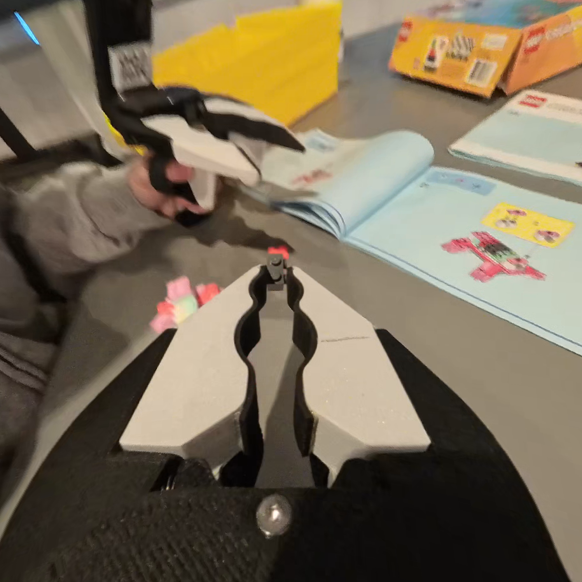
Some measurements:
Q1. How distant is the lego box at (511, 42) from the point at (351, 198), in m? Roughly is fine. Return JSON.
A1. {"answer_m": 0.26}

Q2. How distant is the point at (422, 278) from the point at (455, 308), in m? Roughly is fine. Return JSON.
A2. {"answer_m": 0.03}

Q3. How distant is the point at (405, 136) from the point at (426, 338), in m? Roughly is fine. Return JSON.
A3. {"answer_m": 0.20}

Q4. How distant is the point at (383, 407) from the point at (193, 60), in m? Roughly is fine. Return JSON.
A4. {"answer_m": 0.61}

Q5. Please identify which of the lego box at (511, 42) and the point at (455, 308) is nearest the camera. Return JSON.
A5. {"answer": "point at (455, 308)"}

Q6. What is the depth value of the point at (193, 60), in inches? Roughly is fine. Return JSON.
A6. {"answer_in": 20}

